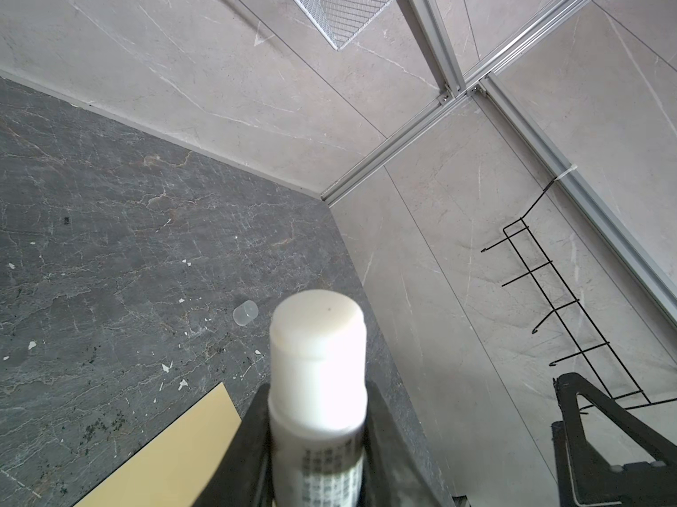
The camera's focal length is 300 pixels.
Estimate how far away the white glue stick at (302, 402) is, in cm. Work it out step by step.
True size: about 2.3 cm
Endpoints: (268, 402), (366, 402)
Apparent size = 366 - 268 = 98 px
Depth = focal length * true size / apparent size = 300 * 2.3 / 98 = 7.0 cm
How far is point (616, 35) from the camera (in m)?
0.565
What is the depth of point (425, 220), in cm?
74.1
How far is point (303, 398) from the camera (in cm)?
6.5
